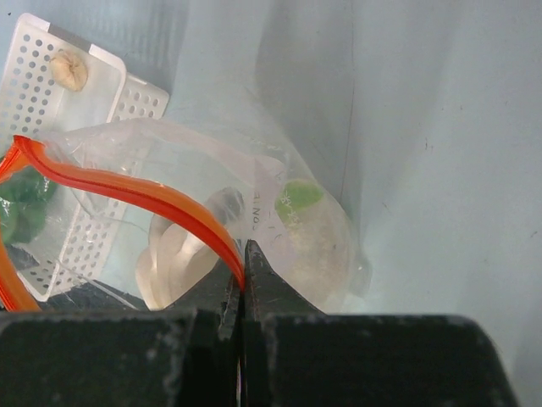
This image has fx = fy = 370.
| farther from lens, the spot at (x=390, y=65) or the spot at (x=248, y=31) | the spot at (x=248, y=31) |
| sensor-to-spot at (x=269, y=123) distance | 38.1 centimeters |
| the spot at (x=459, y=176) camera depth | 31.2 centimeters |
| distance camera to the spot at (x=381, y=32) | 33.6 centimeters |
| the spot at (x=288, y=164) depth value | 36.7 centimeters |
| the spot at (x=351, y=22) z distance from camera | 34.7 centimeters |
